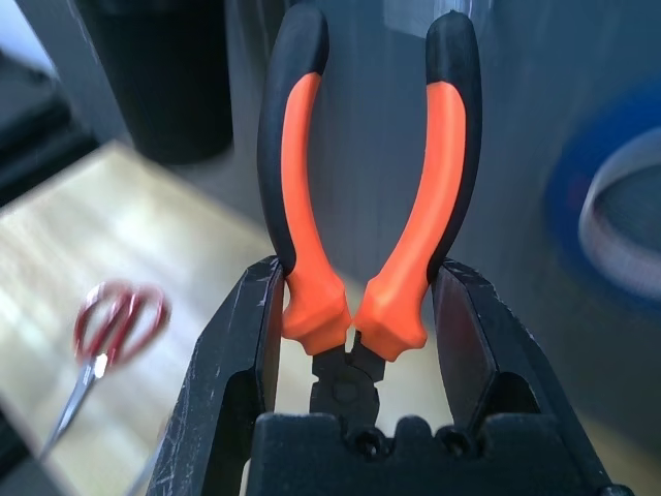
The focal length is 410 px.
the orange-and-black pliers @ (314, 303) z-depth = 11 cm
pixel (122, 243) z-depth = 52 cm
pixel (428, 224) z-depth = 11 cm
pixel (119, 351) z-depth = 41 cm
